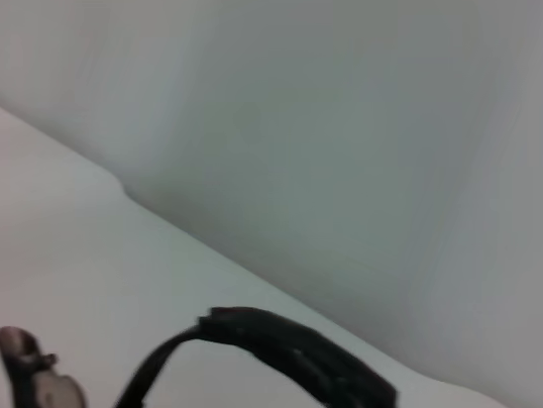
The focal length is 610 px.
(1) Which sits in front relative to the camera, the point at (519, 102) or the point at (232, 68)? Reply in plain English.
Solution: The point at (519, 102) is in front.
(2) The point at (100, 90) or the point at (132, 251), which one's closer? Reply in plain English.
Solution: Going with the point at (132, 251).
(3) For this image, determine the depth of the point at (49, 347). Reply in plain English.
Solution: Somewhere near 372 millimeters.
